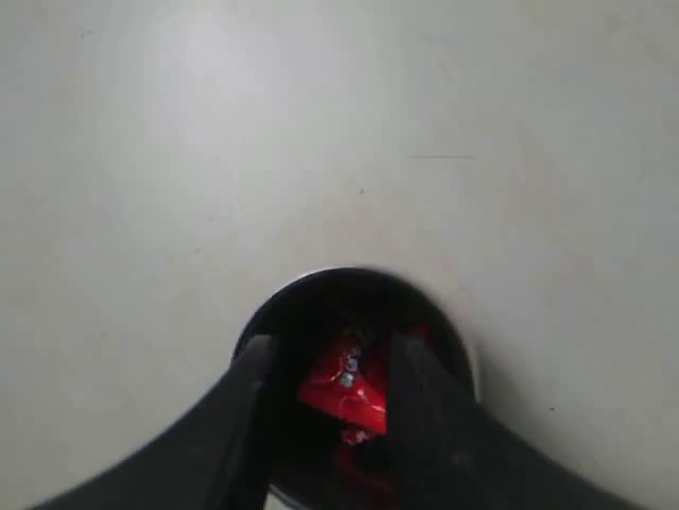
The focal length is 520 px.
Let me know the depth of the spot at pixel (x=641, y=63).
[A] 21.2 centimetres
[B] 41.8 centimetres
[A] 21.2 centimetres
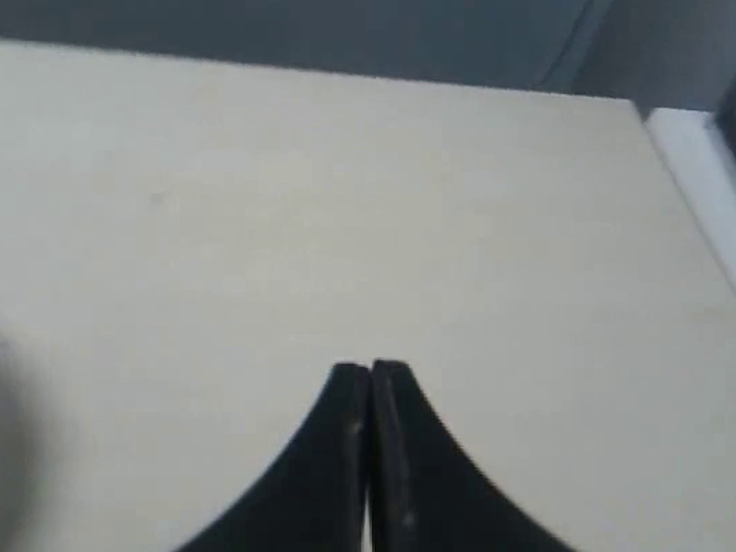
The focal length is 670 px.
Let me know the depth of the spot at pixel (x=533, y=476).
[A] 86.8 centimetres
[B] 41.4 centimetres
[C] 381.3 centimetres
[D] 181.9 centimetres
[B] 41.4 centimetres
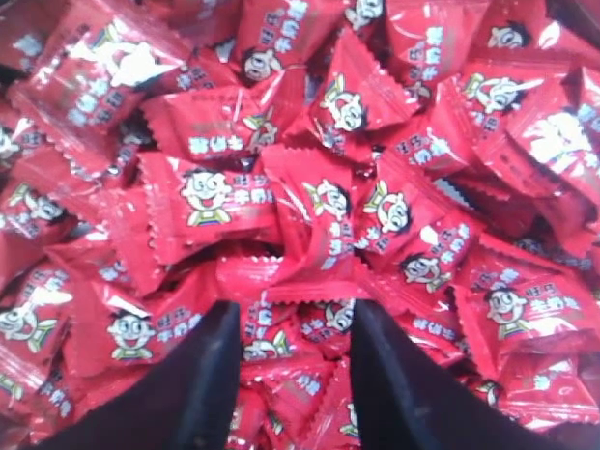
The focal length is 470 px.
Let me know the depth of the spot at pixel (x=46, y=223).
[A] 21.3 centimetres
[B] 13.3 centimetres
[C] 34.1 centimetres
[B] 13.3 centimetres
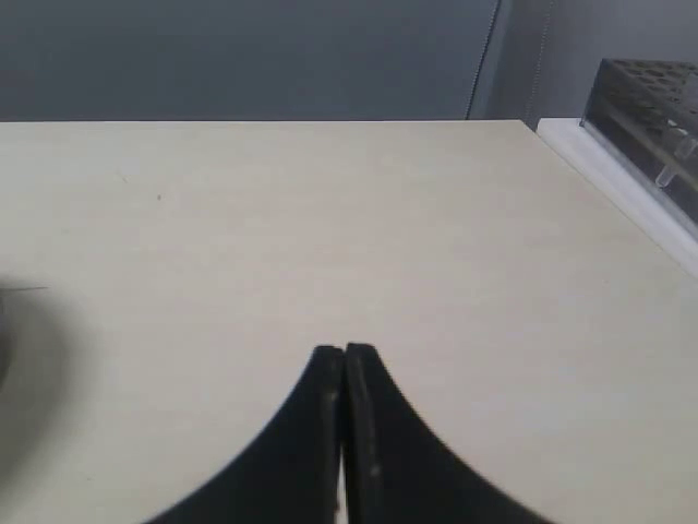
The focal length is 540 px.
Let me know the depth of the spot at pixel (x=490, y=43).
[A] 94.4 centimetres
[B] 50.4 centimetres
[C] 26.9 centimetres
[A] 94.4 centimetres
